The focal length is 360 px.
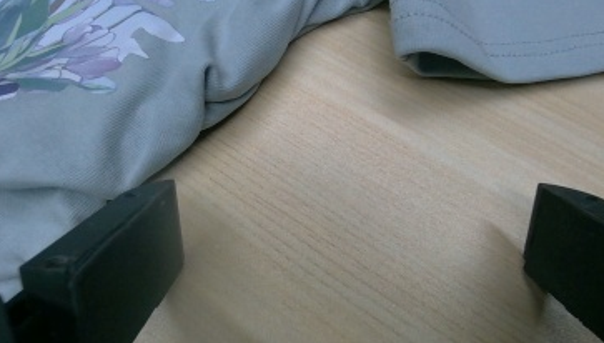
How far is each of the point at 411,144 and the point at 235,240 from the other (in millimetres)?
61

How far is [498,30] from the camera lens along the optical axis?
0.420 feet

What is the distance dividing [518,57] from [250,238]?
0.355 feet

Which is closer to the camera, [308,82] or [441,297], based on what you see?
[441,297]

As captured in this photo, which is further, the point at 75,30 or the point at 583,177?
the point at 75,30

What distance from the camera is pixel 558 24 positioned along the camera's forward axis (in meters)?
0.13

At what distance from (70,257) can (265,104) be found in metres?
0.08

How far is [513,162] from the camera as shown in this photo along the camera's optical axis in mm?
107

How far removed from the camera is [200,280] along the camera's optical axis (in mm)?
96

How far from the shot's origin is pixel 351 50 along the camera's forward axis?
0.428 feet

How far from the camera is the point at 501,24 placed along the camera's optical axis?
130 millimetres

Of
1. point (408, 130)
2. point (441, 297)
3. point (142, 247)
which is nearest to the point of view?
point (142, 247)

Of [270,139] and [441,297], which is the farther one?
[270,139]

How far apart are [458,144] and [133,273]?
0.312 feet

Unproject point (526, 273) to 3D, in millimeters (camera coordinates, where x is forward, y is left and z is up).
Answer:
(92, -59, -27)

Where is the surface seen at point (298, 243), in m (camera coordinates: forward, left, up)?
(0.099, 0.001, -0.020)

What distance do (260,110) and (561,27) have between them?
0.12m

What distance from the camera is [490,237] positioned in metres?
0.10

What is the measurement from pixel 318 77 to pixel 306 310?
0.08 metres

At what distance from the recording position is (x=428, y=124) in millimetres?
115

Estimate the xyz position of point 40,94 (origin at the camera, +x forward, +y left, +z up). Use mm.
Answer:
(112, 78, 23)

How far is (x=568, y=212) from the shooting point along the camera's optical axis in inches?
2.70

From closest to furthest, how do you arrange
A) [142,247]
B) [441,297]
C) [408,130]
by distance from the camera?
[142,247]
[441,297]
[408,130]
